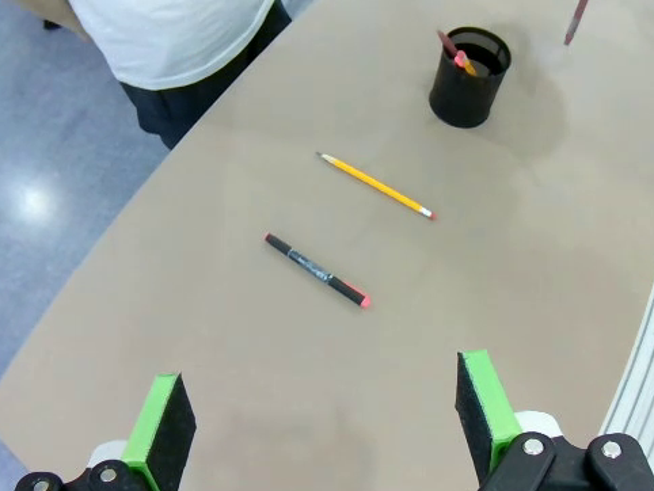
**Camera distance of point 135,214 in millimeters?**
Measured from the camera, point 135,214 is 556 mm away.

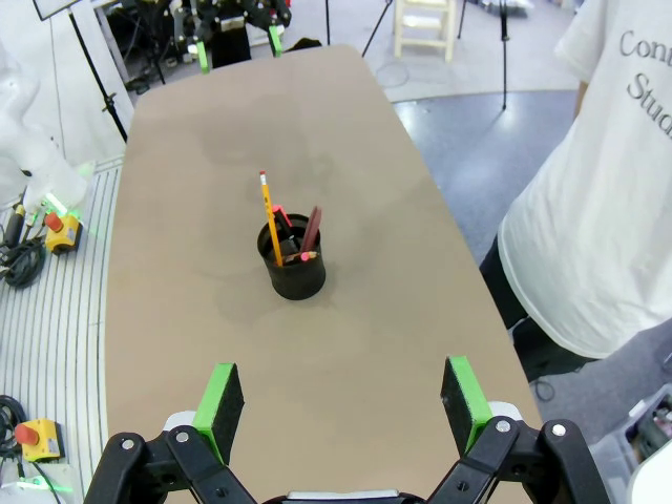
**Camera distance of point 129,167 in millimeters?**
Measured from the camera, point 129,167 is 721 mm away.

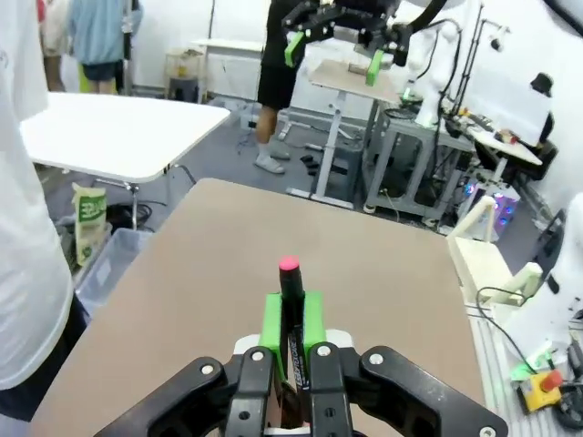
**Camera distance of point 373,160 in millimeters?**
Measured from the camera, point 373,160 is 2519 mm away.

